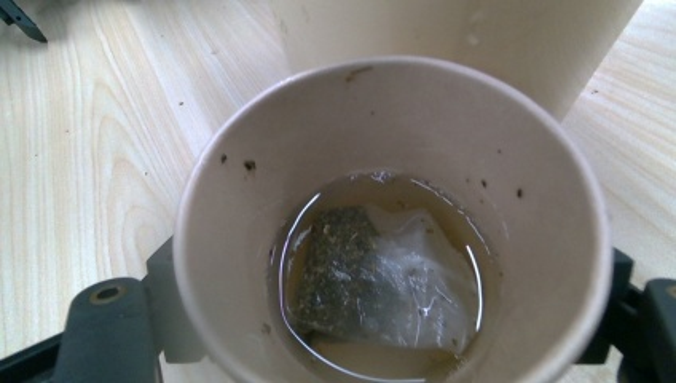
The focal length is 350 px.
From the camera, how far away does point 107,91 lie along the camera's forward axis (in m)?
0.229

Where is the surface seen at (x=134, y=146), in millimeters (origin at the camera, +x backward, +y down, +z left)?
(-195, -25, 115)

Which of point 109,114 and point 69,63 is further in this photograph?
point 69,63

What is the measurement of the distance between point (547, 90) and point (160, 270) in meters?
0.121

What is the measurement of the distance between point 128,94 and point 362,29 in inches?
7.51

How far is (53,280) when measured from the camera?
15.3 cm

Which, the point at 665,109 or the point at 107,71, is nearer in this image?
the point at 665,109

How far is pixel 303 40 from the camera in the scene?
0.405 ft

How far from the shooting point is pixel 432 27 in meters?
0.087

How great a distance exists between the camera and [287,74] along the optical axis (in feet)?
0.707

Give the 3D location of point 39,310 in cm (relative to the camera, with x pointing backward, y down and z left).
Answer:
(-14.5, 5.1, 12.6)

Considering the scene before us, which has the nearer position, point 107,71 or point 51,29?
point 107,71

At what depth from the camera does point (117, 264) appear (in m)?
0.154

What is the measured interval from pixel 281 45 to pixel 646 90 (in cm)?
20.9

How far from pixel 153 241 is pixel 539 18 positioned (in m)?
0.166

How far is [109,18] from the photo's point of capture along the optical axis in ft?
0.952

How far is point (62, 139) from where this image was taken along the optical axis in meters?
0.206
